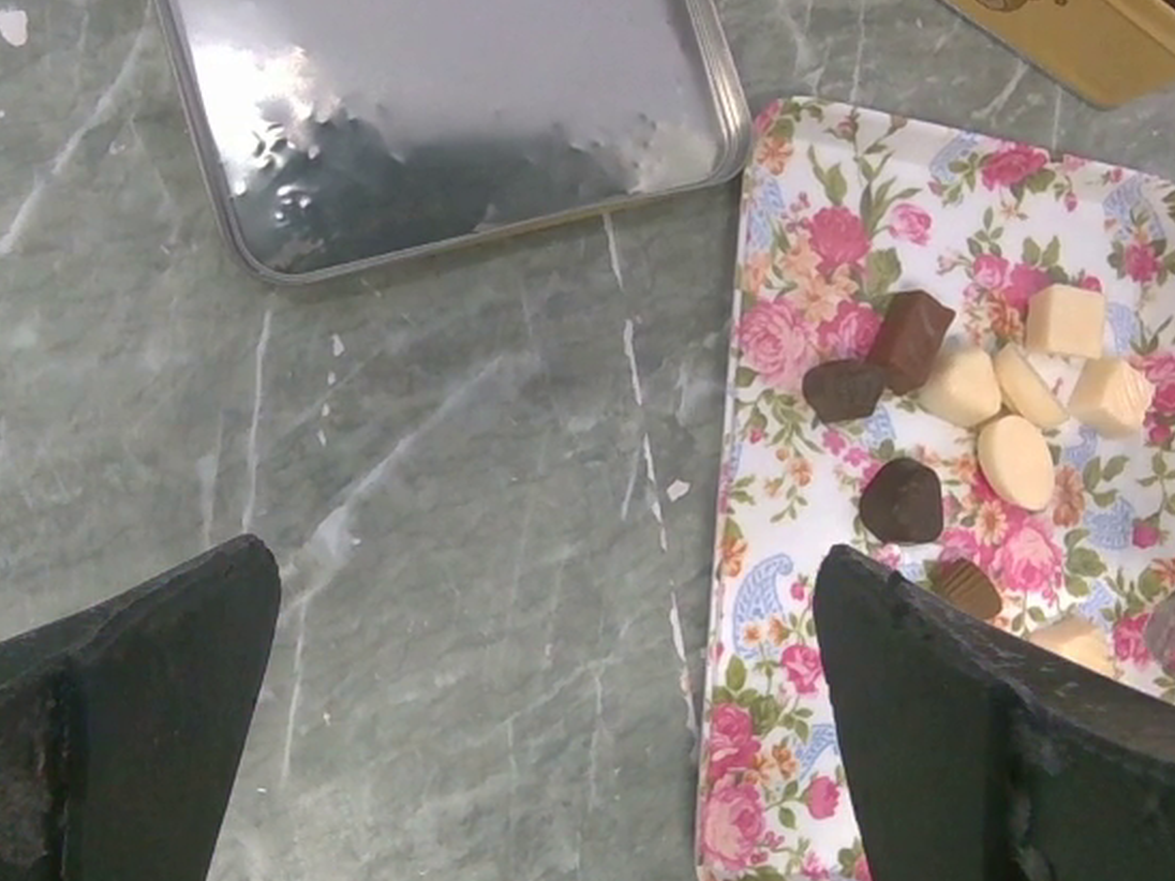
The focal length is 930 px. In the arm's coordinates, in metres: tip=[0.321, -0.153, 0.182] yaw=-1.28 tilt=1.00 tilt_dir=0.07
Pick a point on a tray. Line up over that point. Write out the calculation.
Tray: pixel (809, 249)
Where the gripper would land: (396, 534)
Offset right in the image: about 0.151 m
Offset up in the image: about 0.109 m
Image right, in the arm's axes = (cos(yaw), sin(yaw)) = (cos(-1.28), sin(-1.28)) = (0.287, -0.958)
Image up, in the arm's axes = (-sin(yaw), cos(yaw)) = (0.958, 0.287)
Move = offset right * image right + offset up * image up = 0.151 * (0.287, -0.958) + 0.109 * (0.958, 0.287) = (0.148, -0.113) m
Target = tip + move = (0.321, -0.153) + (0.148, -0.113) = (0.469, -0.266) m
Length of the move = sqrt(0.148^2 + (-0.113)^2) = 0.186 m
Lined up already (within 0.02 m)? 0.186 >= 0.02, so no
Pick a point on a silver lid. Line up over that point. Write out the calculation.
Silver lid: pixel (444, 78)
Where the gripper would land: (396, 534)
Offset right in the image: about 0.011 m
Offset up in the image: about 0.155 m
Image right, in the arm's axes = (cos(yaw), sin(yaw)) = (cos(-1.28), sin(-1.28)) = (0.287, -0.958)
Image up, in the arm's axes = (-sin(yaw), cos(yaw)) = (0.958, 0.287)
Move = offset right * image right + offset up * image up = 0.011 * (0.287, -0.958) + 0.155 * (0.958, 0.287) = (0.152, 0.034) m
Target = tip + move = (0.321, -0.153) + (0.152, 0.034) = (0.473, -0.119) m
Length of the move = sqrt(0.152^2 + 0.034^2) = 0.156 m
Lined up already (within 0.02 m)? 0.156 >= 0.02, so no
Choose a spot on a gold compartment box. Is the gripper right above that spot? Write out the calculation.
Gold compartment box: pixel (1088, 3)
Where the gripper would land: (396, 534)
Offset right in the image: about 0.244 m
Offset up in the image: about 0.202 m
Image right, in the arm's axes = (cos(yaw), sin(yaw)) = (cos(-1.28), sin(-1.28)) = (0.287, -0.958)
Image up, in the arm's axes = (-sin(yaw), cos(yaw)) = (0.958, 0.287)
Move = offset right * image right + offset up * image up = 0.244 * (0.287, -0.958) + 0.202 * (0.958, 0.287) = (0.264, -0.176) m
Target = tip + move = (0.321, -0.153) + (0.264, -0.176) = (0.585, -0.329) m
Length of the move = sqrt(0.264^2 + (-0.176)^2) = 0.317 m
Lined up (within 0.02 m)? 0.317 >= 0.02, so no
